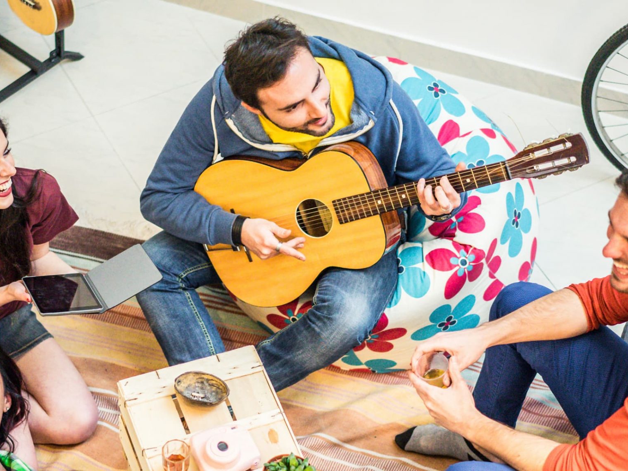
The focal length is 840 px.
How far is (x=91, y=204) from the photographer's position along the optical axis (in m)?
2.99

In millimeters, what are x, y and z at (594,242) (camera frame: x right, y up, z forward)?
(971, -25, 2946)

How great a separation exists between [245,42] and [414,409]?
1152 millimetres

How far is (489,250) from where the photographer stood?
2.42 meters

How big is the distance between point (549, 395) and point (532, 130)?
1179 millimetres

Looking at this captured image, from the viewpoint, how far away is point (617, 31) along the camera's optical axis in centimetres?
288

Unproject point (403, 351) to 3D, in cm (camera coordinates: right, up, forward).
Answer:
(26, -34, 245)

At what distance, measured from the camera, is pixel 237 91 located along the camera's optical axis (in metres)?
2.07

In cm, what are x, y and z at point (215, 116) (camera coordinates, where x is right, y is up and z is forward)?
(-26, 32, 225)

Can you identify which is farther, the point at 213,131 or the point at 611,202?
the point at 611,202

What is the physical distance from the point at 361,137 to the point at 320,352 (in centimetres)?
58

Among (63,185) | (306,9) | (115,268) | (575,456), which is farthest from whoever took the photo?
(306,9)

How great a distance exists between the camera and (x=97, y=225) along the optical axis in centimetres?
293

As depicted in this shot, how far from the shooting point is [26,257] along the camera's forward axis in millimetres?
2241

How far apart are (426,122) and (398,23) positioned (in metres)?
0.92

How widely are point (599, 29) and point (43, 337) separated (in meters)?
2.21

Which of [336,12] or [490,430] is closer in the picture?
[490,430]

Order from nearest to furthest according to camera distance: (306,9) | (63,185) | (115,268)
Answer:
1. (115,268)
2. (63,185)
3. (306,9)

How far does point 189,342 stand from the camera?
231cm

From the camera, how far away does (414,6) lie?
11.0 ft

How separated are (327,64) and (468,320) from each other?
0.85 m

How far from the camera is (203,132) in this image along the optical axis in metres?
2.30

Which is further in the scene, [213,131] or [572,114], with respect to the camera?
[572,114]
